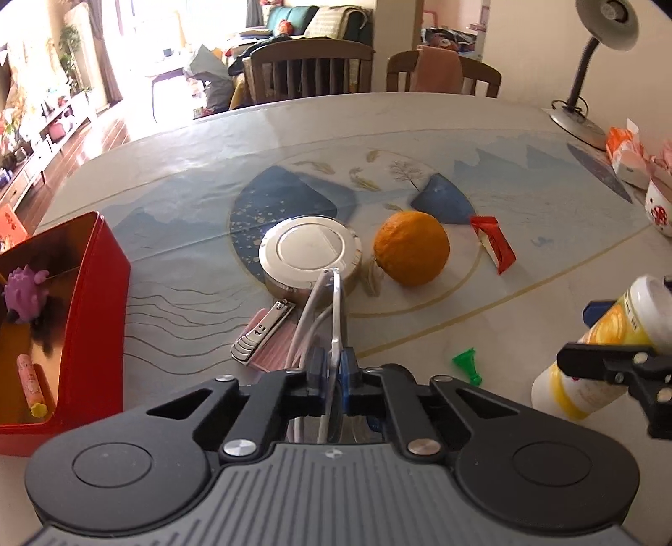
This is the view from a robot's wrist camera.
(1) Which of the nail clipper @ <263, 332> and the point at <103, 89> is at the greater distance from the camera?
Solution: The point at <103, 89>, by depth.
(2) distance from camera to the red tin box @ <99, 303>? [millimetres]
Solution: I'd say 178 millimetres.
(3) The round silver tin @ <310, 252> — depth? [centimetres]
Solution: 23 centimetres from the camera.
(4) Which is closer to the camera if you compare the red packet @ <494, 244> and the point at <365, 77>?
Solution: The red packet @ <494, 244> is closest.
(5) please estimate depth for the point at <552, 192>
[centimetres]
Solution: I'd say 34 centimetres.
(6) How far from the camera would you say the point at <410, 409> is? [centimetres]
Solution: The depth is 8 centimetres.
